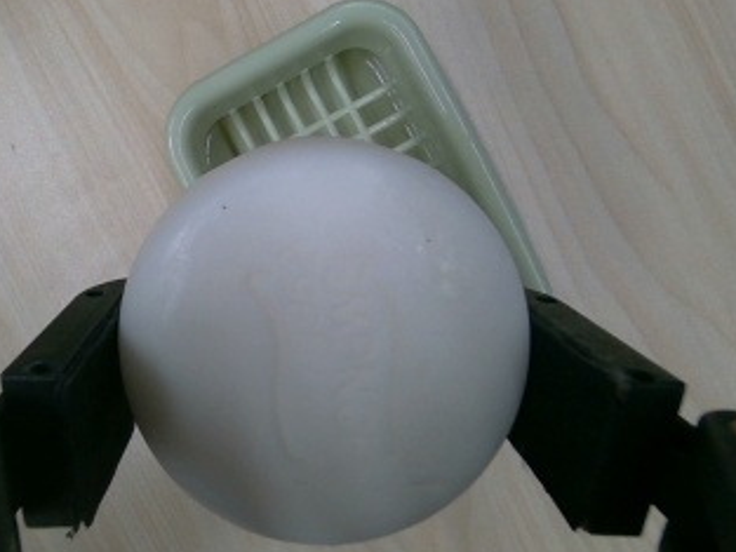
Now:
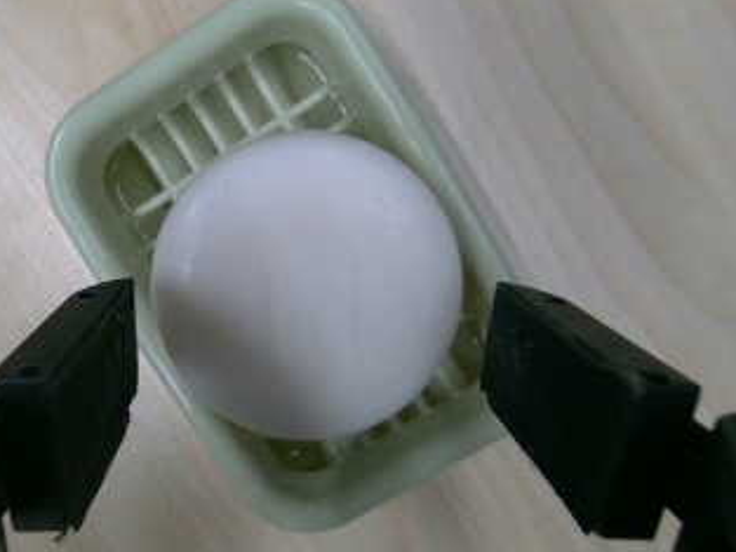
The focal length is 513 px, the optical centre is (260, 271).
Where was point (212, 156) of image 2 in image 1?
[287, 134]
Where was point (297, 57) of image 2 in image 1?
[363, 62]
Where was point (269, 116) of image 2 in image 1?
[339, 105]
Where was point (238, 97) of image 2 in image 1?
[315, 88]
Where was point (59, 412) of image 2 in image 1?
on the gripper
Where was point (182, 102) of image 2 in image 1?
[272, 89]
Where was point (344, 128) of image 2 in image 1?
[395, 120]
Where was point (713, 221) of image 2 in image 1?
[681, 221]
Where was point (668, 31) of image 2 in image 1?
[651, 67]
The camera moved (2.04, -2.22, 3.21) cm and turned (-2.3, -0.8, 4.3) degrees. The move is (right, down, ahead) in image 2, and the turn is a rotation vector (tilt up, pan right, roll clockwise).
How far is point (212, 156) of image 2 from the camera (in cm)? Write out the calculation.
In image 1: (287, 134)
Lens distortion: small
Without the rotation = (287, 134) rotated by (2.3, 0.8, -4.3) degrees = (283, 110)
Disparity in x = 283 - 212 = 71 px
Pixels from centre = 283 - 260 = 23 px
Depth = (focal length * move right - pixels from centre * move ahead) / disparity = (513 * 2.04 - 23 * 3.21) / 71 = (1046.52 - 73.83) / 71 = 972.69 / 71 = 13.7 cm
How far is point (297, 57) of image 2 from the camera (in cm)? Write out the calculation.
In image 1: (363, 62)
Lens distortion: small
Without the rotation = (363, 62) rotated by (2.3, 0.8, -4.3) degrees = (355, 29)
Disparity in x = 355 - 297 = 58 px
Pixels from centre = 355 - 260 = 95 px
Depth = (focal length * move right - pixels from centre * move ahead) / disparity = (513 * 2.04 - 95 * 3.21) / 58 = (1046.52 - 304.95) / 58 = 741.57 / 58 = 12.8 cm
